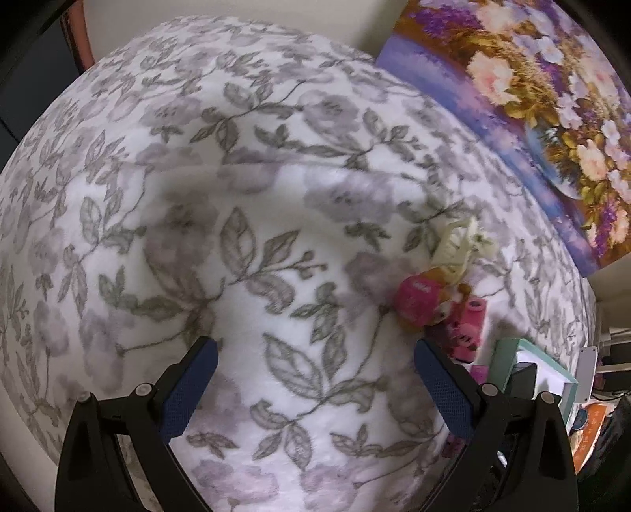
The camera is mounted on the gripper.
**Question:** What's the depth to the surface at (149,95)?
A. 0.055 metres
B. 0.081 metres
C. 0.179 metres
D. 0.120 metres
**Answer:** C.

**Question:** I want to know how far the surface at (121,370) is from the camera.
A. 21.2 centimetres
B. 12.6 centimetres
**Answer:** B.

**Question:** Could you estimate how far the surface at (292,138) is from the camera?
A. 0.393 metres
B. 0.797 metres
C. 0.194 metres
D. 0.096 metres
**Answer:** C.

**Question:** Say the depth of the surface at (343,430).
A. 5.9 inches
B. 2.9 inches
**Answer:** A.

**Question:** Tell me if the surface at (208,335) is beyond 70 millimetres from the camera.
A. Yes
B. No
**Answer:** A.

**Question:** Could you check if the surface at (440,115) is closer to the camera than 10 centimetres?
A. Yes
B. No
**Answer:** B.

